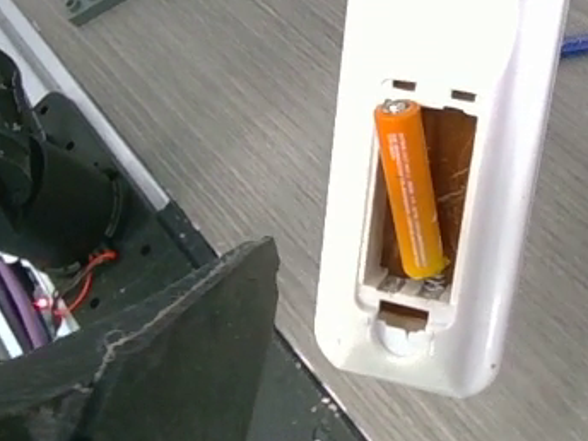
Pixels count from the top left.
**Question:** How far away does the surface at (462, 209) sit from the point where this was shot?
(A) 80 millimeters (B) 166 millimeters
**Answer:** B

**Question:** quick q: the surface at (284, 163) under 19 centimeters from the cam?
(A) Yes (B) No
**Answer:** B

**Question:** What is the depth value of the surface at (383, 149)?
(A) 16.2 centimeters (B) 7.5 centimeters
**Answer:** A

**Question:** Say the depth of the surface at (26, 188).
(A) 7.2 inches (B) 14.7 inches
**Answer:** B

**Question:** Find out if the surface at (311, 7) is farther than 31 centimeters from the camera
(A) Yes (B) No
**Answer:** A

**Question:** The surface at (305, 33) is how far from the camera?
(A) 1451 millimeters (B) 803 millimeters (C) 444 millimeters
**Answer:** C

